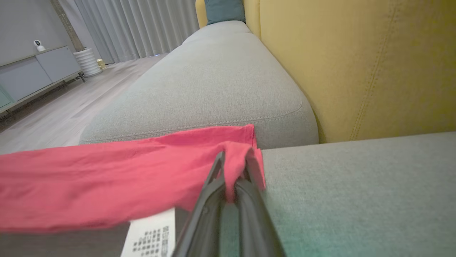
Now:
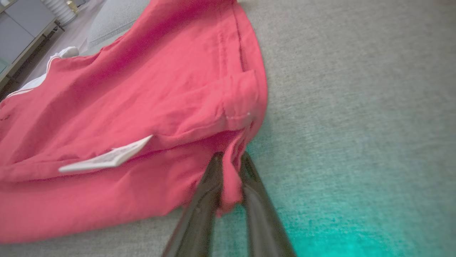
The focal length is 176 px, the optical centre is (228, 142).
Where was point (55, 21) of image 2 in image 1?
[80, 72]
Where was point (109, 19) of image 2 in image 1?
[116, 121]
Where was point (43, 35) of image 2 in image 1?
[63, 81]
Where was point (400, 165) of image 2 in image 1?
out of view
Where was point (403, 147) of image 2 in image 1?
out of view
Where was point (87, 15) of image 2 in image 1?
[111, 75]
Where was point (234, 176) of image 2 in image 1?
moved
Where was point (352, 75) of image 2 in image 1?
out of view
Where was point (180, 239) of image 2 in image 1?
on the gripper
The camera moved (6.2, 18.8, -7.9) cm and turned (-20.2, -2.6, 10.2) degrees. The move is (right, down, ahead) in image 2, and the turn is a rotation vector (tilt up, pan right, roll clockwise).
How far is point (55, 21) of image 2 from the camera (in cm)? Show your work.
In image 1: (80, 72)
Lens distortion: too large to triangulate
Depth by eye ≈ 219.1 cm
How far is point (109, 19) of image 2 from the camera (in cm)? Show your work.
In image 1: (116, 121)
Lens distortion: too large to triangulate
Depth by eye ≈ 44.7 cm
